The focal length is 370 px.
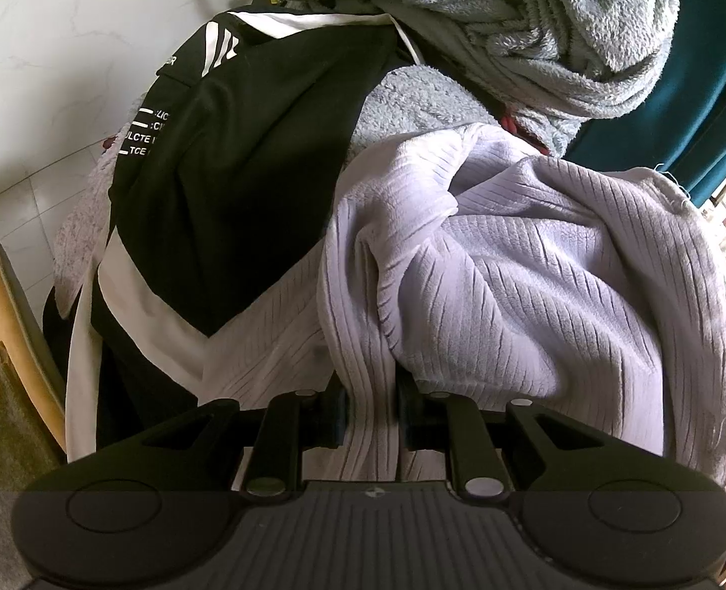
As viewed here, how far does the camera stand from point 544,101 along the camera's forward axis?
0.25 meters

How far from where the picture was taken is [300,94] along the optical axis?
246 mm

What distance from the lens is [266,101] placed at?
23.5cm

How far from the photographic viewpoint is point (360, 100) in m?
0.24

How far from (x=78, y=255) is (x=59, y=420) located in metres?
0.16

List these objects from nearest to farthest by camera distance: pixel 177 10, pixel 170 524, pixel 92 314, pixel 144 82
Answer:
pixel 170 524 < pixel 92 314 < pixel 177 10 < pixel 144 82

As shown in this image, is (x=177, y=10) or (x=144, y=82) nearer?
(x=177, y=10)

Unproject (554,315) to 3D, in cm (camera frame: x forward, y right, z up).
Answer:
(12.0, 6.7, -0.7)

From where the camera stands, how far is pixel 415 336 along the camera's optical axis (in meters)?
0.12

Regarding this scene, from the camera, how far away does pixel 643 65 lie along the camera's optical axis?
6.61 inches

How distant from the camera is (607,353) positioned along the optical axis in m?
0.11

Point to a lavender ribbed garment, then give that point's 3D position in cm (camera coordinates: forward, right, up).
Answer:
(522, 278), at (12.6, 5.7, 0.6)

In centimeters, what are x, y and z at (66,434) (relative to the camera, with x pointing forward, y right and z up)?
(20.0, -22.0, -10.3)

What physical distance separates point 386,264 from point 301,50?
232 millimetres

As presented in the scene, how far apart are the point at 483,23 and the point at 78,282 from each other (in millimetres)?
447

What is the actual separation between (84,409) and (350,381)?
0.747 ft

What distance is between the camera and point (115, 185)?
238 millimetres

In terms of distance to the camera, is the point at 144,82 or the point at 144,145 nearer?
the point at 144,145
